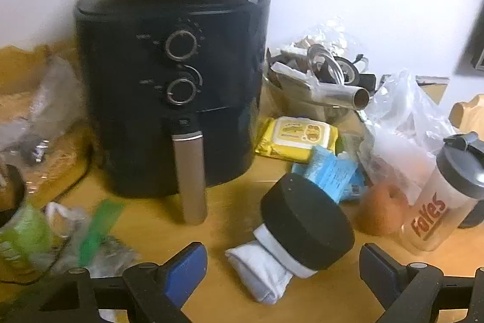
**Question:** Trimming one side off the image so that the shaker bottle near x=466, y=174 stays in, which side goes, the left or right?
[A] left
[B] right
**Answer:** [A]

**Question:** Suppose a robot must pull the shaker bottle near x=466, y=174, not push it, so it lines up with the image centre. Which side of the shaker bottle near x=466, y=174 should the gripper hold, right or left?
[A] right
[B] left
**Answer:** [B]

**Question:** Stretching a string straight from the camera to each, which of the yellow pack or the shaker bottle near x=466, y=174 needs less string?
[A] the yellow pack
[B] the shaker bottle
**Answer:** [B]

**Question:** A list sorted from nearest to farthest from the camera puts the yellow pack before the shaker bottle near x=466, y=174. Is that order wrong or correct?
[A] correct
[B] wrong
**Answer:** [B]

